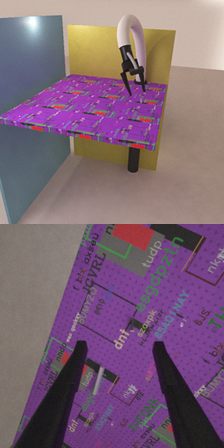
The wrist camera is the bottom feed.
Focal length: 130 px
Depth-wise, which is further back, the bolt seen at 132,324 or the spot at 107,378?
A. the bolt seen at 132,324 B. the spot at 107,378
B
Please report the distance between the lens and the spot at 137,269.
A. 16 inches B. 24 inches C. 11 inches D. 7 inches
D
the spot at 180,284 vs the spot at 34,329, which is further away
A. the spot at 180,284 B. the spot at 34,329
B
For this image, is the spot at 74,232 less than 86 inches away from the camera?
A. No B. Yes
B
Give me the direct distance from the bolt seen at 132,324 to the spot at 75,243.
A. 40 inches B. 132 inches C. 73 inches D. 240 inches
A
